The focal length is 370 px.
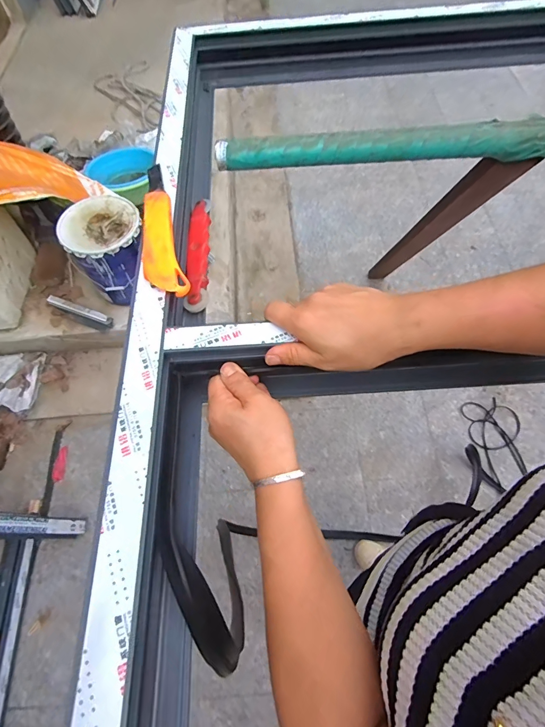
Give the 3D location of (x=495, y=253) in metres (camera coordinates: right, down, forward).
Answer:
(1.077, -0.533, 1.807)

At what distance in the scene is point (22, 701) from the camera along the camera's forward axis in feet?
3.603

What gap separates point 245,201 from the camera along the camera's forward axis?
80.31 inches

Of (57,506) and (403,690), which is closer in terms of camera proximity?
(403,690)

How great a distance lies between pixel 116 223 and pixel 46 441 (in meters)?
0.874

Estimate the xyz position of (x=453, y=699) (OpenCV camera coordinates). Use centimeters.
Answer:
(9.5, 17.6, 19.6)

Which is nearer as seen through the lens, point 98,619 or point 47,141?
point 98,619

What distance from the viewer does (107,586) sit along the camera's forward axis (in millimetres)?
261

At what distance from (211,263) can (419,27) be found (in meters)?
1.129

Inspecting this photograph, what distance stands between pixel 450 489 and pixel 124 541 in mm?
1368

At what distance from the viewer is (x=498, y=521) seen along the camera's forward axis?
271mm

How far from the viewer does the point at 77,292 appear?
1.624m

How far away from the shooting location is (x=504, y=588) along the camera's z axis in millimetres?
222

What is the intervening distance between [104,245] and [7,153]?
67.8cm

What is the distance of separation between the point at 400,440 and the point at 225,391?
1241mm

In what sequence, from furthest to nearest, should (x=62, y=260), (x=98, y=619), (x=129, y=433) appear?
1. (x=62, y=260)
2. (x=129, y=433)
3. (x=98, y=619)

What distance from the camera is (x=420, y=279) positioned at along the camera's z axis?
1.753 metres

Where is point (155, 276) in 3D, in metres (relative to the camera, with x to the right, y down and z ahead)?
(-0.118, -0.088, 0.377)

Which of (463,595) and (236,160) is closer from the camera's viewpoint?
(463,595)

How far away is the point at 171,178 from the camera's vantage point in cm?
46.8

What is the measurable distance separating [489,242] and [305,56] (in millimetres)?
1524

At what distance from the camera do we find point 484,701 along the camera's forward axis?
0.593 ft

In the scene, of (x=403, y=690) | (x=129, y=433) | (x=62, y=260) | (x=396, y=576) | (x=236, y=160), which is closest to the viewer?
(x=403, y=690)
